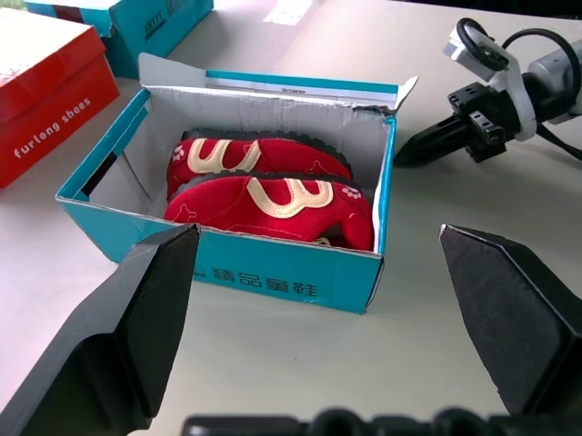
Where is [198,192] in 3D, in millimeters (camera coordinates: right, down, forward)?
(-69, -21, 270)

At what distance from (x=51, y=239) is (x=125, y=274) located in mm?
328

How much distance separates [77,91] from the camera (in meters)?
0.409

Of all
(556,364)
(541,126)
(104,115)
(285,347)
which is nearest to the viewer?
(556,364)

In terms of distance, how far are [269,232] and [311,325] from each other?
3.18 inches

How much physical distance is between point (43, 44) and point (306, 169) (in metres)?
0.322

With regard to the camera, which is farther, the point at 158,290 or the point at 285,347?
the point at 285,347

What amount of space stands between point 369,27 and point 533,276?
22.33 inches

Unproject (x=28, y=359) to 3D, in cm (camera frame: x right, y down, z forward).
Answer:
(-20.3, 10.9, 27.5)

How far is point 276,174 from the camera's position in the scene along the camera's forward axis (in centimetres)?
27.9

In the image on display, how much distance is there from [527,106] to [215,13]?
1.634ft

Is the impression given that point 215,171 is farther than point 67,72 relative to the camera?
No

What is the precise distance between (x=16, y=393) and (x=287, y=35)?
57.2cm

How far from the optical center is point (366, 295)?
9.90 inches

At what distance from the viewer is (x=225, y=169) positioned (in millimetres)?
301

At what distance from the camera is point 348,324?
0.910 ft

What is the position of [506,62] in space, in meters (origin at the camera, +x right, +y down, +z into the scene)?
(0.174, -0.128, 0.287)

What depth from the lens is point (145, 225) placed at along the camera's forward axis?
0.802 ft

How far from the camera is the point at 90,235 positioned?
0.922 feet

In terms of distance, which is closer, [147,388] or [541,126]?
[147,388]

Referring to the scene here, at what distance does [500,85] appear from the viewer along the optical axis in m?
0.304

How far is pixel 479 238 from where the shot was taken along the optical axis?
8.5cm

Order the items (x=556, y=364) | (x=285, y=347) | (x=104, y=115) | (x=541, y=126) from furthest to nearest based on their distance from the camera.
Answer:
1. (x=104, y=115)
2. (x=541, y=126)
3. (x=285, y=347)
4. (x=556, y=364)
